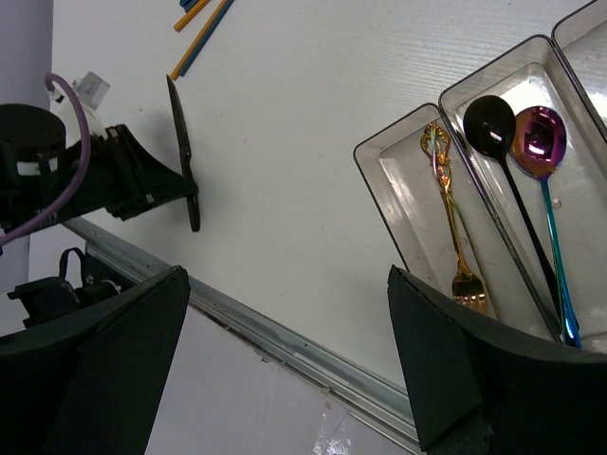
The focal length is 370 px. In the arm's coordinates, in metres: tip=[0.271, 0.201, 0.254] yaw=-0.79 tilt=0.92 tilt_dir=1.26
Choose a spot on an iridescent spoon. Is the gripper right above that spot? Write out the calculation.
Iridescent spoon: pixel (541, 141)
Going straight down, the gripper lands at: (427, 229)
Gap right in the picture ≈ 0.088 m
Gap up in the picture ≈ 0.076 m
Picture right, in the arm's axes = (cos(yaw), sin(yaw)) = (cos(-0.79), sin(-0.79)) = (0.704, -0.710)
Picture up, in the arm's axes = (-sin(yaw), cos(yaw)) = (0.710, 0.704)
Move = gap right · picture right + gap up · picture up = 0.088 · (0.704, -0.710) + 0.076 · (0.710, 0.704) = (0.116, -0.009) m
Target = tip + move = (0.271, 0.201) + (0.116, -0.009) = (0.387, 0.192) m
Length of the move = √(0.116² + (-0.009)²) = 0.116 m
Lined up (within 0.02 m)? 0.116 ≥ 0.02, so no
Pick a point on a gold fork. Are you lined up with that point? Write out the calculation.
Gold fork: pixel (467, 286)
Going straight down, the gripper lands at: (427, 229)
Gap right in the picture ≈ 0.040 m
Gap up in the picture ≈ -0.049 m
Picture right, in the arm's axes = (cos(yaw), sin(yaw)) = (cos(-0.79), sin(-0.79)) = (0.704, -0.710)
Picture up, in the arm's axes = (-sin(yaw), cos(yaw)) = (0.710, 0.704)
Move = gap right · picture right + gap up · picture up = 0.040 · (0.704, -0.710) + (-0.049) · (0.710, 0.704) = (-0.007, -0.063) m
Target = tip + move = (0.271, 0.201) + (-0.007, -0.063) = (0.264, 0.138) m
Length of the move = √((-0.007)² + (-0.063)²) = 0.063 m
Lined up (within 0.02 m)? 0.063 ≥ 0.02, so no
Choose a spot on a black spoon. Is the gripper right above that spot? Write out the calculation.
Black spoon: pixel (489, 120)
Going straight down, the gripper lands at: (427, 229)
Gap right in the picture ≈ 0.050 m
Gap up in the picture ≈ 0.096 m
Picture right, in the arm's axes = (cos(yaw), sin(yaw)) = (cos(-0.79), sin(-0.79)) = (0.704, -0.710)
Picture up, in the arm's axes = (-sin(yaw), cos(yaw)) = (0.710, 0.704)
Move = gap right · picture right + gap up · picture up = 0.050 · (0.704, -0.710) + 0.096 · (0.710, 0.704) = (0.103, 0.032) m
Target = tip + move = (0.271, 0.201) + (0.103, 0.032) = (0.374, 0.233) m
Length of the move = √(0.103² + 0.032²) = 0.108 m
Lined up (within 0.02 m)? 0.108 ≥ 0.02, so no
